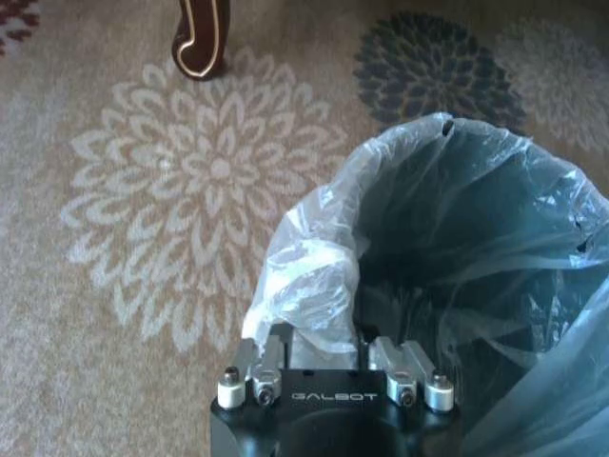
Q: depth from camera for the spot at (33, 274)
[A] 707 mm [B] 272 mm [C] 1139 mm [D] 438 mm
A: D
Q: Which object, the spot at (226, 244) or the spot at (416, 90), has more distance to the camera?
[A] the spot at (416, 90) [B] the spot at (226, 244)
A: A
Q: Tell me how much more distant the spot at (332, 86) is than the spot at (5, 354).
[A] 181 mm [B] 259 mm
A: B
Q: How far from the camera would you say the carved table leg near (200, 39) is?
[A] 565 mm [B] 1562 mm [C] 2597 mm [D] 939 mm
A: A
Q: Verify: the spot at (329, 125) has smaller depth from the camera than the spot at (47, 377).
[A] No [B] Yes
A: A
Q: How far is the spot at (332, 86) away from the carved table leg near (200, 39)?
[A] 268 mm [B] 148 mm
A: A
